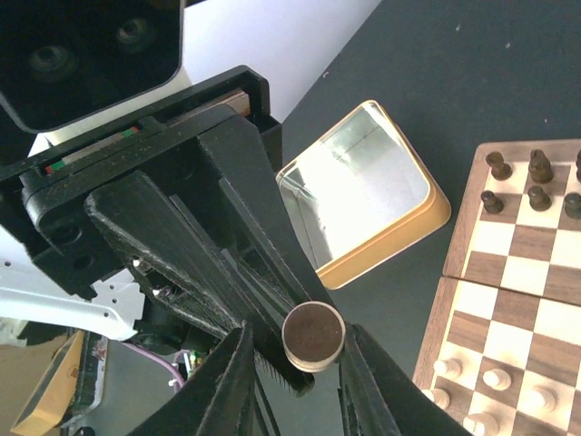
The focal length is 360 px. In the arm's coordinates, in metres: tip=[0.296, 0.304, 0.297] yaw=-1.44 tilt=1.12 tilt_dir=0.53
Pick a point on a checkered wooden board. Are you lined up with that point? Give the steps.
Checkered wooden board: at (525, 335)
Going straight down, the gripper lands at: (297, 342)
Error right in the picture: about 0.021 m
Error up in the picture: about 0.042 m
Picture right, in the arm's axes = (cos(yaw), sin(yaw)) = (cos(-1.44), sin(-1.44)) = (0.130, -0.991)
Picture up, in the arm's axes = (-sin(yaw), cos(yaw)) = (0.991, 0.130)
Move = error right * picture right + error up * picture up = 0.021 * (0.130, -0.991) + 0.042 * (0.991, 0.130) = (0.044, -0.015) m
New position = tip + move = (0.296, 0.304) + (0.044, -0.015) = (0.340, 0.289) m
Distance to move = sqrt(0.044^2 + (-0.015)^2) = 0.046 m
Lined up (within 0.02 m)? 0.046 >= 0.02, so no
